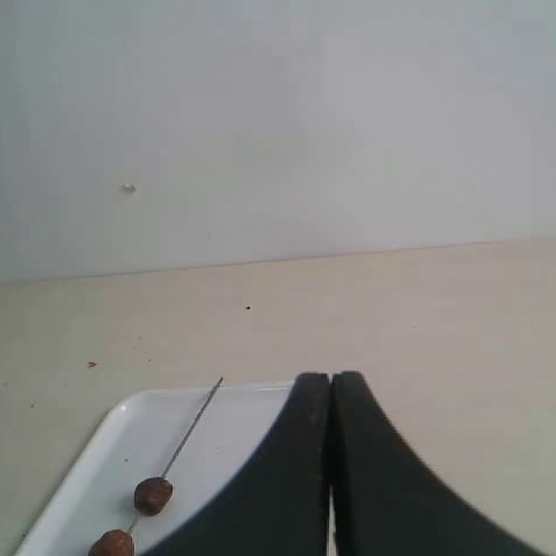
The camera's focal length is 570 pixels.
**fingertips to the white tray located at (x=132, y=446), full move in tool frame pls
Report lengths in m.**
The TCP reaches the white tray located at (x=132, y=446) after a tool-frame translation of 0.16 metres left, 0.25 metres down and 0.30 metres forward.

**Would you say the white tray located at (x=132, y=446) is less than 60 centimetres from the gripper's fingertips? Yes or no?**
yes

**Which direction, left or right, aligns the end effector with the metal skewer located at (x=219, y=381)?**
The metal skewer located at (x=219, y=381)? left.

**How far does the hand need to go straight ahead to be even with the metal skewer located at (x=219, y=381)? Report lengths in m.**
Around 0.36 metres forward.

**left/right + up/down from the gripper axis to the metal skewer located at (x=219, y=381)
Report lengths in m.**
Move the gripper 0.10 metres left and 0.23 metres down.

